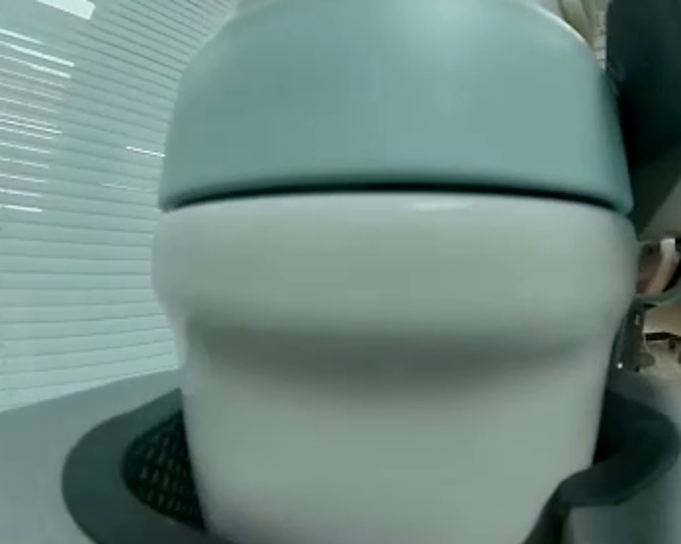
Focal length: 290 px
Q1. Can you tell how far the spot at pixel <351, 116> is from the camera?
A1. 5.7 centimetres

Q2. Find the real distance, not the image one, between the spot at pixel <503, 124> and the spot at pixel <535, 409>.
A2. 6.9 centimetres

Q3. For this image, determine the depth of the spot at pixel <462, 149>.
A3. 5.4 centimetres

